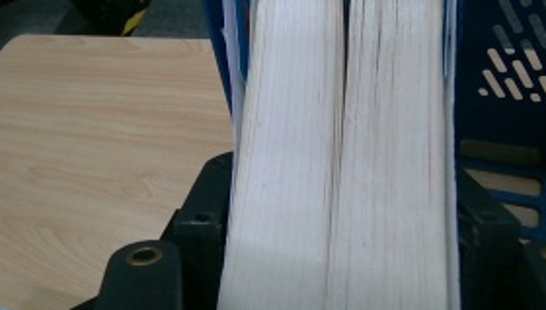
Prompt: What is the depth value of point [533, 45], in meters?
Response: 0.234

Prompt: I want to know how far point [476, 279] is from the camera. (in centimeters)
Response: 7.4

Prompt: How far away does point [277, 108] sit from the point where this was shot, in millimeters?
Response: 81

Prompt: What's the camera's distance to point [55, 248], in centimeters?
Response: 38.3

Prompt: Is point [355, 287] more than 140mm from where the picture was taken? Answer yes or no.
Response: No.

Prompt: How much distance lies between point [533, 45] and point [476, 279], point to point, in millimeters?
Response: 213

